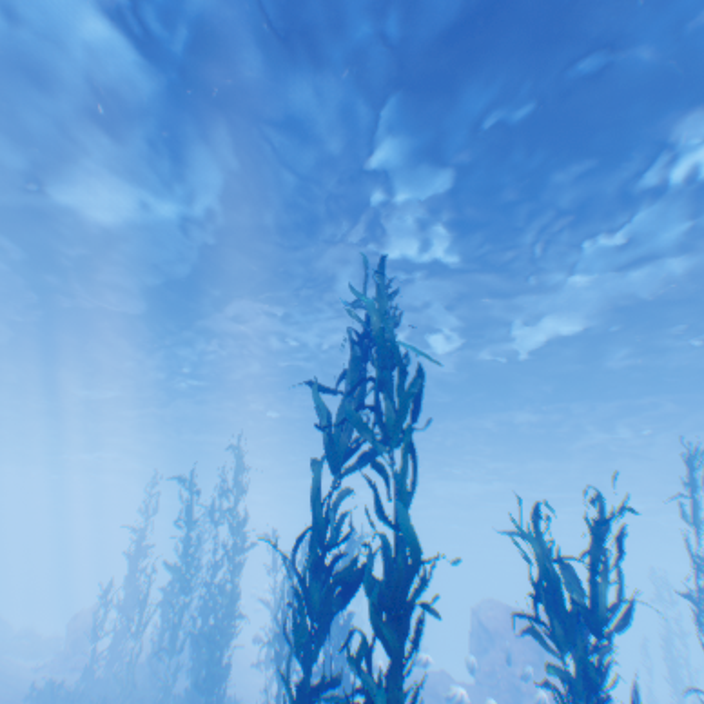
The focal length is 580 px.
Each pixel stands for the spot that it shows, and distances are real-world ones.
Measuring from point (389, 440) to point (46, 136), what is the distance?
37.4 ft

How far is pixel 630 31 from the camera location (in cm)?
987

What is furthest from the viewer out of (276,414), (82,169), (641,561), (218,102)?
(641,561)

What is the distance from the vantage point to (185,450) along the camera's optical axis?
4157 centimetres

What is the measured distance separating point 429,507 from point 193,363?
34.4 m

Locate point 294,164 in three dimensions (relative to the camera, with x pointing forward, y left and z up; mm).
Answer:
(13300, 1383, 4463)

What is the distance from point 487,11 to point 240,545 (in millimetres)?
14339

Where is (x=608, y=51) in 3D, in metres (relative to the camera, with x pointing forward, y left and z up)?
(10.24, -4.52, 5.36)

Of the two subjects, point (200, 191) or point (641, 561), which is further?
point (641, 561)

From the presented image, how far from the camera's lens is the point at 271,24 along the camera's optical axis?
32.6 ft

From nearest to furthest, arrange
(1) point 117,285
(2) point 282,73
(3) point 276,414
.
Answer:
(2) point 282,73 < (1) point 117,285 < (3) point 276,414

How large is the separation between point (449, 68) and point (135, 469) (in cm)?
4640

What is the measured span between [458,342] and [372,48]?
1302 cm

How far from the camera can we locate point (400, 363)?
6931 millimetres

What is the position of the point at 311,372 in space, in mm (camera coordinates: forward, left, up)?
(25686, 1895, -823)

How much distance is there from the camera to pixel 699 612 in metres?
12.4

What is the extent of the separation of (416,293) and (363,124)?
24.2 ft

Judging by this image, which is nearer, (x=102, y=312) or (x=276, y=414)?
(x=102, y=312)

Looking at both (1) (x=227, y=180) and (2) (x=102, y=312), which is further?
(2) (x=102, y=312)

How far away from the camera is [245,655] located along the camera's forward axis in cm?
3337

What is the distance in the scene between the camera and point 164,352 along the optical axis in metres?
24.7

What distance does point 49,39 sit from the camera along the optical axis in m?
10.3

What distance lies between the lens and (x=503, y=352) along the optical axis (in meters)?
22.4
